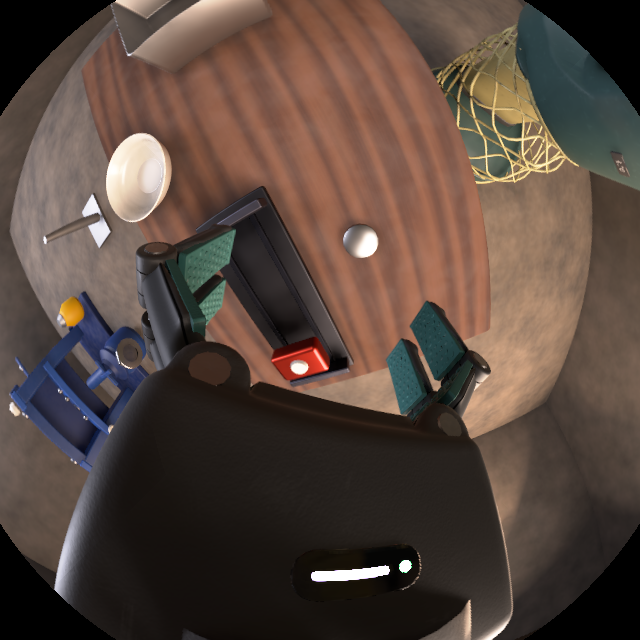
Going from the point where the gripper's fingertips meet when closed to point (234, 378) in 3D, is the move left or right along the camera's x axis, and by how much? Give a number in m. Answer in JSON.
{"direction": "left", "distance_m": 0.016}

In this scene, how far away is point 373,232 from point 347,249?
4.9 cm

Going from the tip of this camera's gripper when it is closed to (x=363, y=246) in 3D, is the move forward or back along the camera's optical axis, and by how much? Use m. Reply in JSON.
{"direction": "forward", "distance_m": 0.207}

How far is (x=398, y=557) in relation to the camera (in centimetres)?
1.8

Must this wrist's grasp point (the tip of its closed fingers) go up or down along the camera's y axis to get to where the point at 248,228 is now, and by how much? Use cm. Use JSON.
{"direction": "up", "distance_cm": 13.2}

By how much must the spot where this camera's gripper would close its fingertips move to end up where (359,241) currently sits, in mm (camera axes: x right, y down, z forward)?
(59, -110, 203)

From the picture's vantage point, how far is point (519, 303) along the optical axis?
1148mm

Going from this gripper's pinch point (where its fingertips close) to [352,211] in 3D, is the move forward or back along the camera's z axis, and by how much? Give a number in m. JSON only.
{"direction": "forward", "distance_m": 0.190}

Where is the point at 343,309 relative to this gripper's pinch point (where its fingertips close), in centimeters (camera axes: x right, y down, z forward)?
(4.2, -0.9, 28.7)

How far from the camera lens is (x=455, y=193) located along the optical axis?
0.28 m

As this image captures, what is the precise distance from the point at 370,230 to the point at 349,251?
0.05 meters

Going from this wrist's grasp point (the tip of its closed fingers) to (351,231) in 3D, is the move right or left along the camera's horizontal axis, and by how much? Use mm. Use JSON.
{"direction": "right", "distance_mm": 47}

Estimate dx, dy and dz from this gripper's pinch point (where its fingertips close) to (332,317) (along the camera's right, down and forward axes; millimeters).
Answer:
(22, 6, 297)

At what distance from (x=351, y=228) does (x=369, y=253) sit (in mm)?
49

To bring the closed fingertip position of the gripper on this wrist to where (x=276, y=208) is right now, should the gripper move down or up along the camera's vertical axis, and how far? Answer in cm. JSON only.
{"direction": "up", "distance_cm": 16.0}

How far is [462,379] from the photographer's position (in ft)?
0.22

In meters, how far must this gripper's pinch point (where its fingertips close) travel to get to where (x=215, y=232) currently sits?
0.07

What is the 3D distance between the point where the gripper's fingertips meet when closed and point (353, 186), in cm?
25.7

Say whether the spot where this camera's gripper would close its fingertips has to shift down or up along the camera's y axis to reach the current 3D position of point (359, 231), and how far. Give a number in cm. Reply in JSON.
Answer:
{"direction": "up", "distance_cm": 12.3}

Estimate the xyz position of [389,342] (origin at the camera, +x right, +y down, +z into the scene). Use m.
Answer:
(0.143, 0.046, 0.454)
